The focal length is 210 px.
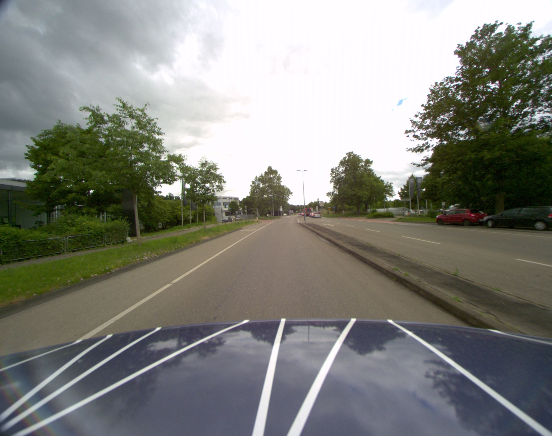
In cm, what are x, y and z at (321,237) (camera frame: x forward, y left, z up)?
(1316, -292, -124)

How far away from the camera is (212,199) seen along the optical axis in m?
17.8

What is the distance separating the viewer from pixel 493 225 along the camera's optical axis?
1413 centimetres

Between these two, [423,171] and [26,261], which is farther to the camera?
[423,171]

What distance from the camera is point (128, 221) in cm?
1797

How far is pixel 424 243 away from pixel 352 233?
602cm

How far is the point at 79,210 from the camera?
1797cm

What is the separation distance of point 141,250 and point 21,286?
451 cm

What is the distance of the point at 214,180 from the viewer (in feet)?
62.2

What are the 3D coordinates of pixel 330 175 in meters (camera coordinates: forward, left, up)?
(57.31, -15.30, 11.92)

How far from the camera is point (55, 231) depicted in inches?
635

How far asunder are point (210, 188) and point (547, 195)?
111 feet

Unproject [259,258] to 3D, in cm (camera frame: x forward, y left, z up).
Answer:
(792, 62, -153)

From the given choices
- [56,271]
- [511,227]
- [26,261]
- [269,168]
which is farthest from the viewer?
[269,168]

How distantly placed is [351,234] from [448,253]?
799 centimetres

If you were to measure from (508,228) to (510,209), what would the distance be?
13.5 meters

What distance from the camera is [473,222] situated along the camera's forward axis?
15.9 metres

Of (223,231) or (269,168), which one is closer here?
(223,231)

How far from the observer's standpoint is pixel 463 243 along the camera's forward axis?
9591mm

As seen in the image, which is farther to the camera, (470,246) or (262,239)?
(262,239)

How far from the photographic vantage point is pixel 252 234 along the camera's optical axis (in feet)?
55.6

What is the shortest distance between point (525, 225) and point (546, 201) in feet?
41.0

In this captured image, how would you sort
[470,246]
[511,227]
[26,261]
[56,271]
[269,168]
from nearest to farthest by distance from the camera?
[56,271] → [470,246] → [26,261] → [511,227] → [269,168]
